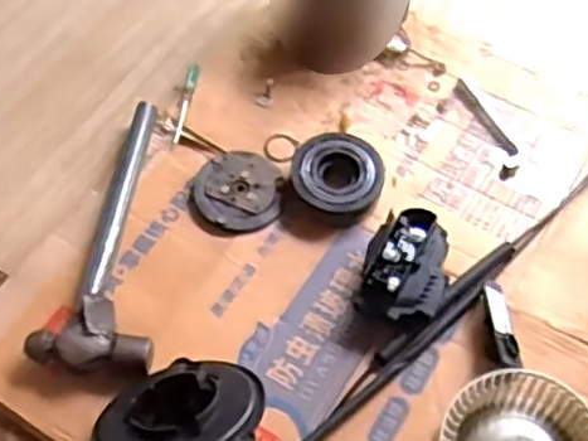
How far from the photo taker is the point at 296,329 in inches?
32.02

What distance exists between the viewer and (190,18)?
1.059 m

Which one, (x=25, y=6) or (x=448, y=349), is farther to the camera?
(x=25, y=6)

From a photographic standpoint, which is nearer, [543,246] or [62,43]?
[543,246]

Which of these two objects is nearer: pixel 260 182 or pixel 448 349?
pixel 448 349

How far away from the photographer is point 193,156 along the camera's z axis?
0.916 metres

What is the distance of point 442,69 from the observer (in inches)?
39.43

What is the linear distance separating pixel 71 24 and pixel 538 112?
2.032ft

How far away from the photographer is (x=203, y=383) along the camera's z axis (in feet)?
2.400

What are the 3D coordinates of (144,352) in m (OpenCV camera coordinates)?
(-0.144, 0.127, 0.759)

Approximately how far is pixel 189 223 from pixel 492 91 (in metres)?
0.416

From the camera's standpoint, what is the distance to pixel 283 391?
77.7cm

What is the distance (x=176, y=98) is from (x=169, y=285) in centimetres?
25.6

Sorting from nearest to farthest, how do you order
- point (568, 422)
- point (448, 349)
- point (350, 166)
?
point (568, 422) < point (448, 349) < point (350, 166)

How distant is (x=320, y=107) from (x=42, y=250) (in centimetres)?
36.8

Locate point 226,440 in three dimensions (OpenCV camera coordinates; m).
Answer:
(-0.056, 0.183, 0.654)

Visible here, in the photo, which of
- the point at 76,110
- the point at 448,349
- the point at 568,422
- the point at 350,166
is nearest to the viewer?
the point at 568,422

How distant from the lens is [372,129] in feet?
3.099

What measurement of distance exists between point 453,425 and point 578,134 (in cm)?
42.9

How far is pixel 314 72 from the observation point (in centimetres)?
99.3

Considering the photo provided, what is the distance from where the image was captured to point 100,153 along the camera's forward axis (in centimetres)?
93.6

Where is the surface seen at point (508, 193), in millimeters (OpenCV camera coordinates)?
(246, -31, 896)

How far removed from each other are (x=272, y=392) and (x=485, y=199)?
33.0cm
